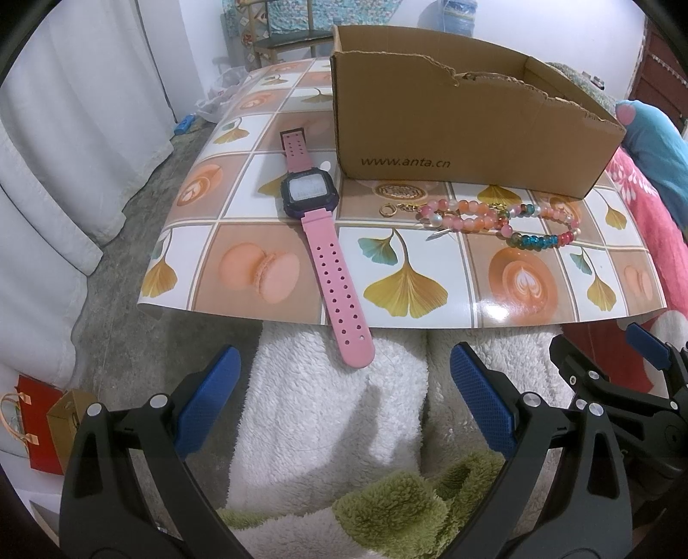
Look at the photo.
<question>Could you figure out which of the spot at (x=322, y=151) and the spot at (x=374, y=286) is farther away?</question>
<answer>spot at (x=322, y=151)</answer>
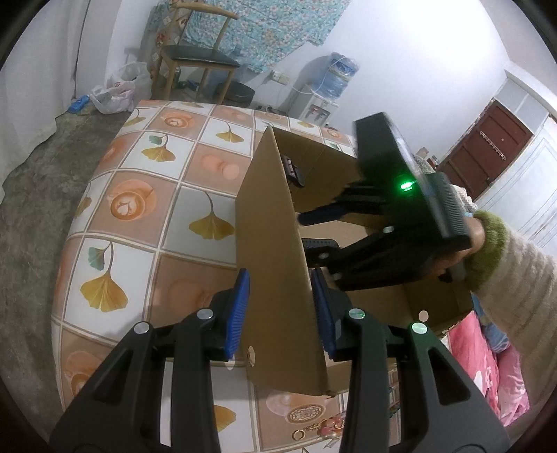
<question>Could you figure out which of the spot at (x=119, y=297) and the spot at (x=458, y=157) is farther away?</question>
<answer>spot at (x=458, y=157)</answer>
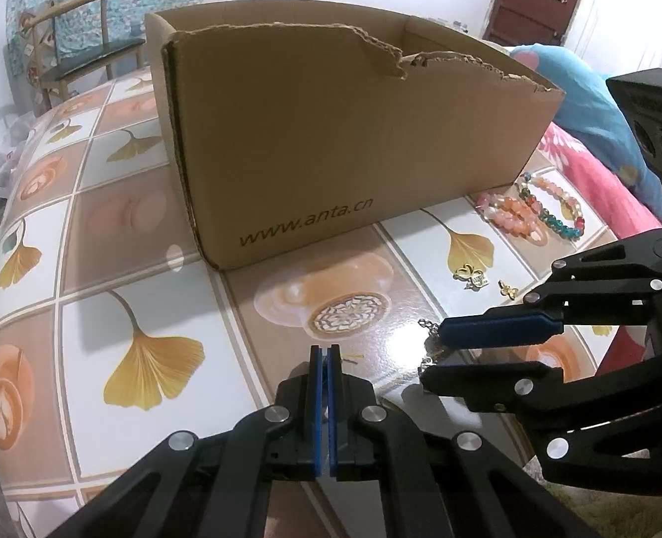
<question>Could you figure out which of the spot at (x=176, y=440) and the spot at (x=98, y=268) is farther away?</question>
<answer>spot at (x=98, y=268)</answer>
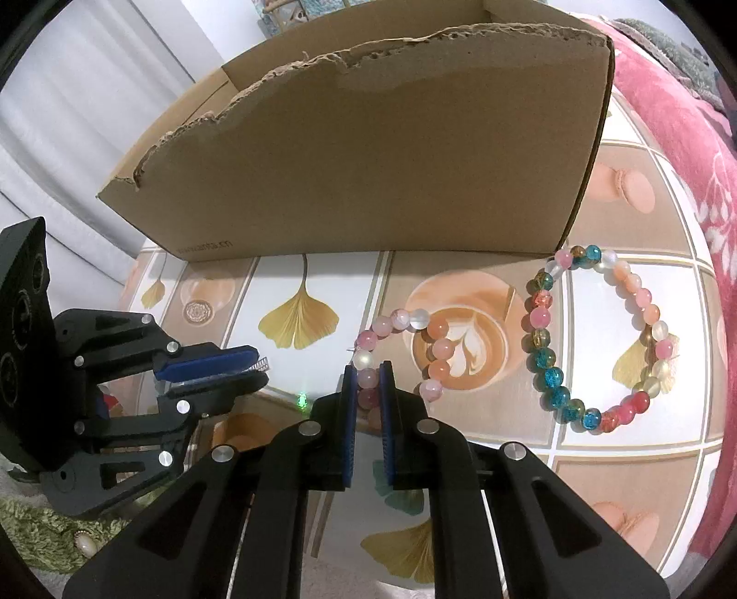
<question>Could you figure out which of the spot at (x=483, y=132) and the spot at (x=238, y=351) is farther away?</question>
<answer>spot at (x=238, y=351)</answer>
